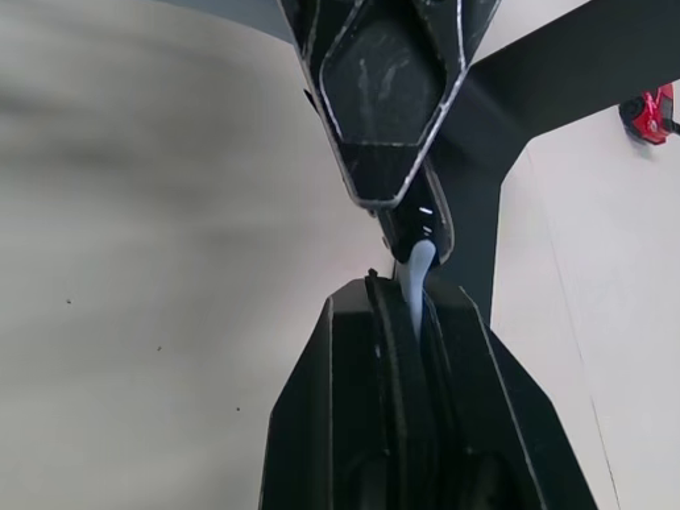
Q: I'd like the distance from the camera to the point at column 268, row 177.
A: 15.4 cm
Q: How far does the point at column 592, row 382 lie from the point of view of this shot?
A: 25.9 cm
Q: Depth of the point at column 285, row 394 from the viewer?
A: 6.8 cm
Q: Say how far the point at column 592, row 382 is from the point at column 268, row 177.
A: 20.0 cm
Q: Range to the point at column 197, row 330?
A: 13.0 cm
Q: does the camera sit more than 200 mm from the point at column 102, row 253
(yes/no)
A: no
